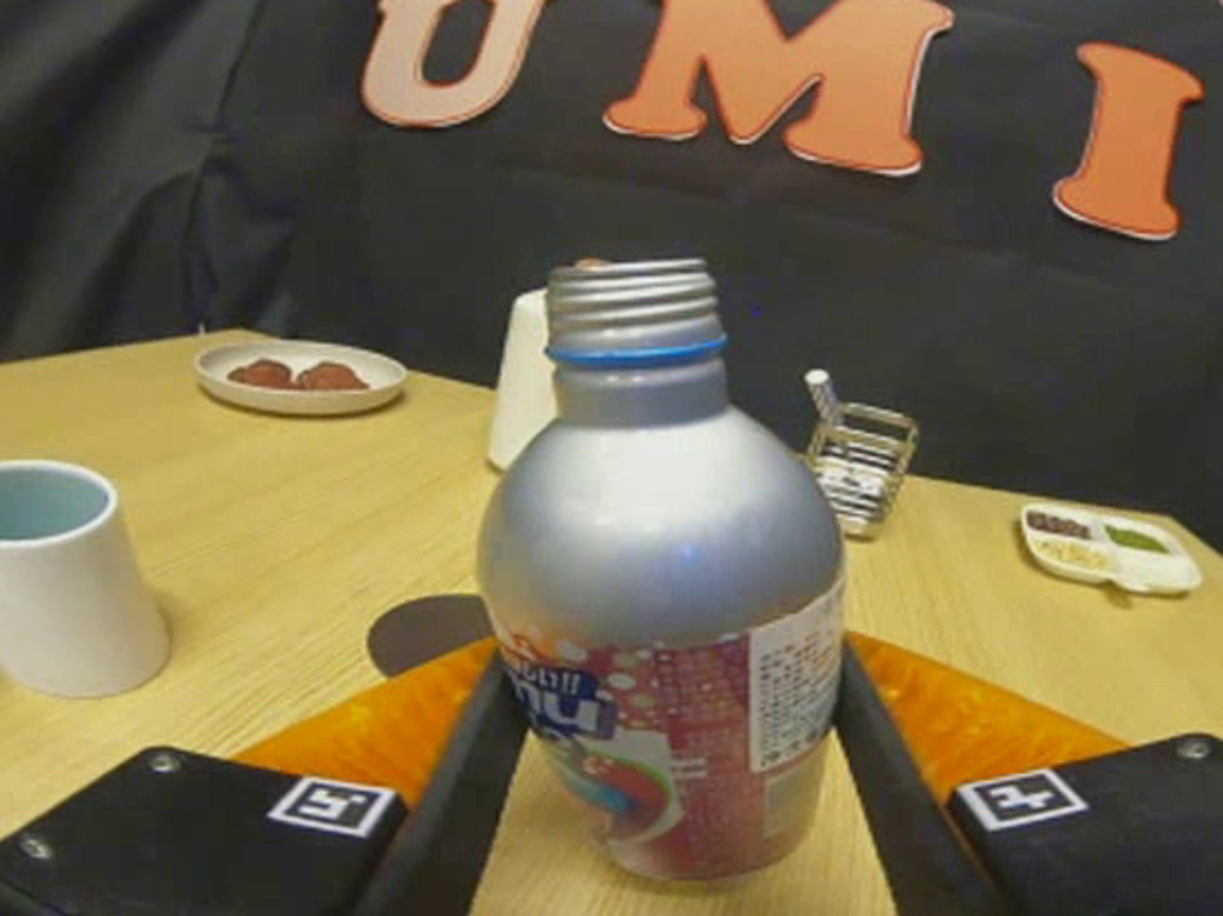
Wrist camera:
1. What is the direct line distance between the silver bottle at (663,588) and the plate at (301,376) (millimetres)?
643 millimetres
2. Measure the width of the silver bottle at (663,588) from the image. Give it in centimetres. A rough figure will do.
6 centimetres
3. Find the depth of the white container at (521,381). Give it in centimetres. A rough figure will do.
54 centimetres
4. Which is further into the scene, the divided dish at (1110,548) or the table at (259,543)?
the divided dish
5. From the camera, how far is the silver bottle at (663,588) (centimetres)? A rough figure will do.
10 centimetres
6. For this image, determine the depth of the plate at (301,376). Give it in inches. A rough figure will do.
25 inches
